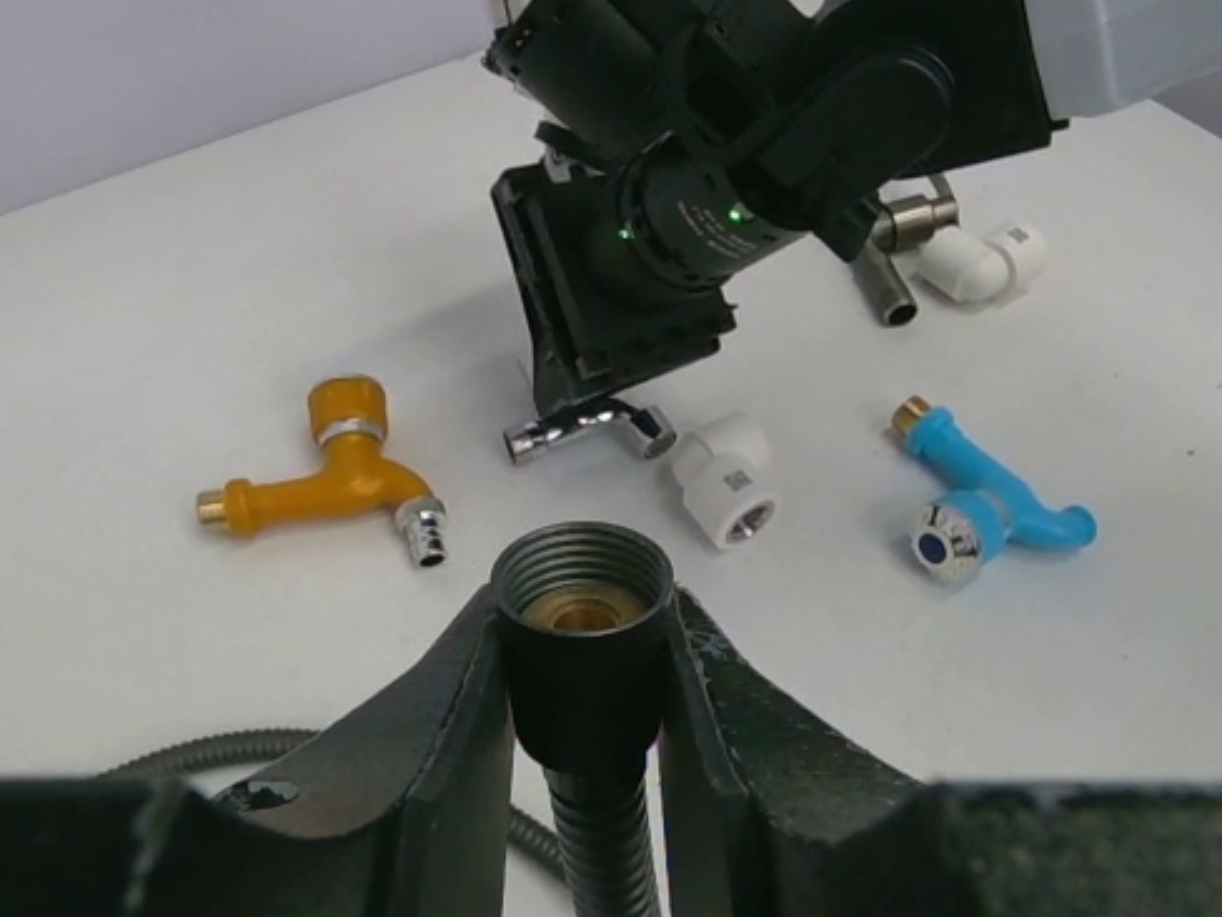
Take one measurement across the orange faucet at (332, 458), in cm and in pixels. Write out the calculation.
Actual span ≈ 7.0 cm
Endpoints: (323, 518), (346, 377)
Span in pixels = sqrt((346 - 323)^2 + (518 - 377)^2) = 143 px
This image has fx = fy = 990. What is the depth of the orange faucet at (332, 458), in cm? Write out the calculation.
Distance = focal length * actual span / span in pixels = 990 * 7.0 / 143 = 48.5 cm
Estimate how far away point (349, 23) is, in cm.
65.2
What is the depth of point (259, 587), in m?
0.447
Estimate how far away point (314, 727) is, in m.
0.409
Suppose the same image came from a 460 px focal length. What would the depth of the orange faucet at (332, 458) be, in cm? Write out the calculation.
Distance = focal length * actual span / span in pixels = 460 * 7.0 / 143 = 22.5 cm
